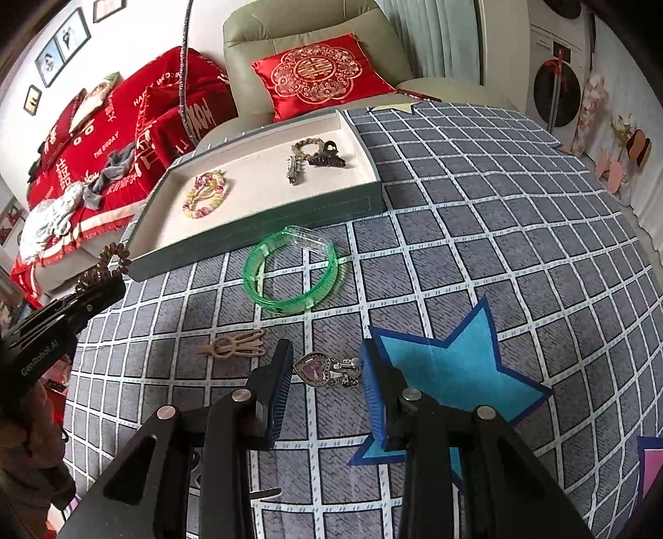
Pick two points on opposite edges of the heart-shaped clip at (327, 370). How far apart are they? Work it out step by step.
True size ~ 1.6 cm
Edges: (327, 355), (327, 386)
Apparent size = 386 - 355 = 31 px
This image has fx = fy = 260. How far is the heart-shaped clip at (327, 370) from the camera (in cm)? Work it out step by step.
Distance from the camera = focal length * true size / apparent size = 260 * 1.6 / 31 = 13.4 cm
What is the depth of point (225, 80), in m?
1.005
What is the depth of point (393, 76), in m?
0.766
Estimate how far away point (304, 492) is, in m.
0.112
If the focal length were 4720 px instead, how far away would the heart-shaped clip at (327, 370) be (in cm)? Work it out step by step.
Distance from the camera = focal length * true size / apparent size = 4720 * 1.6 / 31 = 243.6 cm
